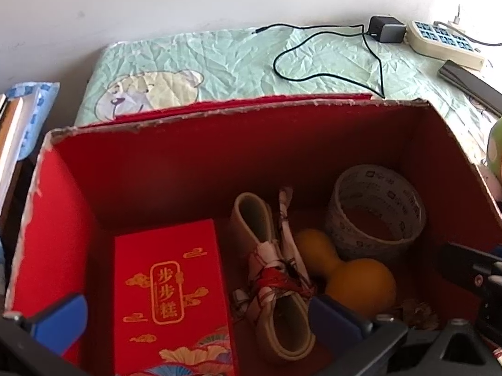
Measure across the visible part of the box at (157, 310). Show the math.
Physical size ≈ 8.1 cm
Opposite edges: (113, 315), (227, 303)
Size in pixels = √((227 − 113)² + (315 − 303)²) = 115 px
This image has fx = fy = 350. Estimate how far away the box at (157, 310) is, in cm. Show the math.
Depth = focal length × physical size / size in pixels = 350 × 8.1 / 115 = 24.7 cm
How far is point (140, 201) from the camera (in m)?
0.298
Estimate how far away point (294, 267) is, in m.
0.245
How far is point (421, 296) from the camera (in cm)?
25.0
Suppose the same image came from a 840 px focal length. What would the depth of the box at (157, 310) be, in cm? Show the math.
Depth = focal length × physical size / size in pixels = 840 × 8.1 / 115 = 59.2 cm
